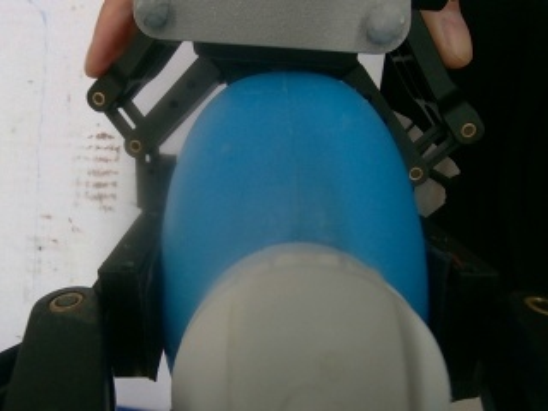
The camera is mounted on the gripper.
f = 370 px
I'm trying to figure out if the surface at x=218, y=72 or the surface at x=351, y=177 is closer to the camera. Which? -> The surface at x=351, y=177.
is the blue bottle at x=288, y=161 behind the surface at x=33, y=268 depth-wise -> Nope.
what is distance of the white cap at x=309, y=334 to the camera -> About 0.051 m.
